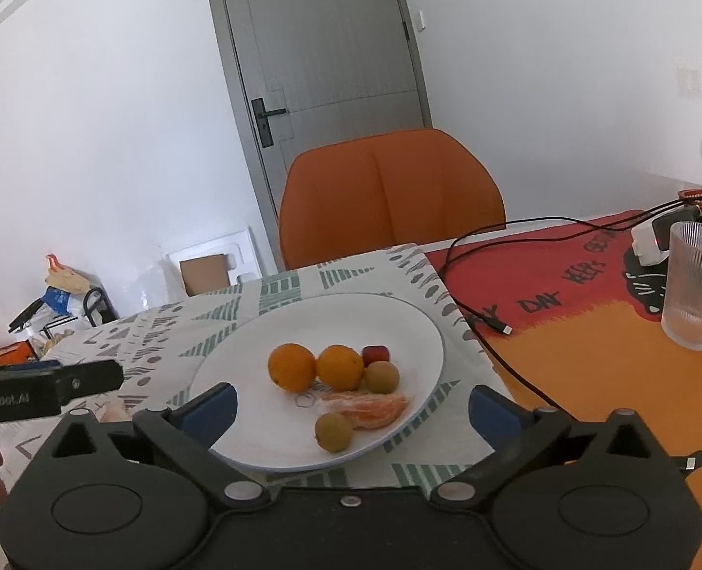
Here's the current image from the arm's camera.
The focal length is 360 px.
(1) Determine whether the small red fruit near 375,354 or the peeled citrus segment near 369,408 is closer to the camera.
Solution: peeled citrus segment
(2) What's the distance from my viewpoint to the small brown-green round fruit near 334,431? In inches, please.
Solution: 8.4
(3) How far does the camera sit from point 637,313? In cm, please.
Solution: 28.9
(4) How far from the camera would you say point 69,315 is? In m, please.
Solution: 1.464
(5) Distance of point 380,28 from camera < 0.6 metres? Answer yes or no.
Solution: No
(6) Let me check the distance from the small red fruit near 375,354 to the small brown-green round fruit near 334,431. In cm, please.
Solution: 8.8
